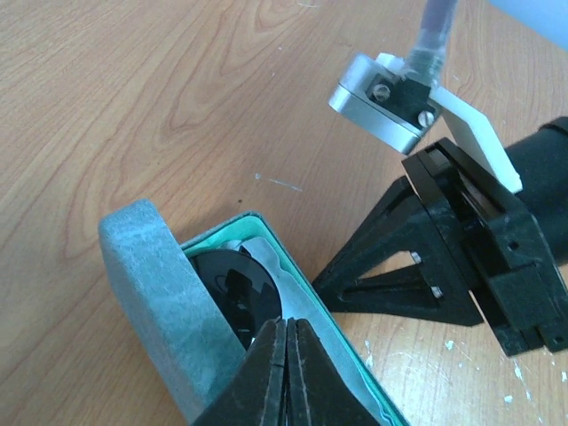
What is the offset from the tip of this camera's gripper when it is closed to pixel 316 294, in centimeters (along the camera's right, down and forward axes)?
(1.7, 0.7, 8.7)

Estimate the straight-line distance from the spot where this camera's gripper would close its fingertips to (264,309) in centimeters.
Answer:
7.2

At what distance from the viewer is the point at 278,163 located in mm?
238

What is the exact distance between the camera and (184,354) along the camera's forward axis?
9.2 centimetres

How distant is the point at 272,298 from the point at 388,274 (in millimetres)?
68

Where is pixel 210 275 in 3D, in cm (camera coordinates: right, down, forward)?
(-3.4, 3.0, 16.7)

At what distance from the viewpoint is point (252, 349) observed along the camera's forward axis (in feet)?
0.24

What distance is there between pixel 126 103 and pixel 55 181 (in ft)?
0.22

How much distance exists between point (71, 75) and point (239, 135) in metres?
0.11

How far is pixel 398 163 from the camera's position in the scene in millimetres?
278

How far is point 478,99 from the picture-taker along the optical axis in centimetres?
36.8

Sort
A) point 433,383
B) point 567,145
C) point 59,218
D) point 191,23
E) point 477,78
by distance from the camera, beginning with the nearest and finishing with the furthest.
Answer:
point 567,145 → point 59,218 → point 433,383 → point 191,23 → point 477,78

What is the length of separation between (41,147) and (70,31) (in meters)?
0.10

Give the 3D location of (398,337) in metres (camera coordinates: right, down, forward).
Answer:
(0.070, 0.074, 0.206)

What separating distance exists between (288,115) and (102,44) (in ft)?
0.45

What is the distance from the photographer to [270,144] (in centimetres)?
24.4

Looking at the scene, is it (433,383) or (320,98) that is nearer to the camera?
(433,383)

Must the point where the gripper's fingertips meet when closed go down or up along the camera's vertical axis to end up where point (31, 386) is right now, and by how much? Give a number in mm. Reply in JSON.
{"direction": "down", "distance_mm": 36}

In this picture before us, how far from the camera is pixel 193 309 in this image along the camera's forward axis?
9.9 cm

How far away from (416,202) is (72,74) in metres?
0.22

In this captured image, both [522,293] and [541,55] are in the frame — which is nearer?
[522,293]

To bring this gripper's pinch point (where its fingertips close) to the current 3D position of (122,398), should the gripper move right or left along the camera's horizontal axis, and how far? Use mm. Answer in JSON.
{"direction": "left", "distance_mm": 70}

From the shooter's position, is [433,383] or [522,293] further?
[433,383]

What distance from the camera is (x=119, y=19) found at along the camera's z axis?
0.25 meters

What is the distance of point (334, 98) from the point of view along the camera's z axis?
13.6 centimetres

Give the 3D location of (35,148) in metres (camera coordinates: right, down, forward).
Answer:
(-0.134, -0.036, 0.187)

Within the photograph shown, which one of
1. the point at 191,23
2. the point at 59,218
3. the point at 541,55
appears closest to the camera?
the point at 59,218
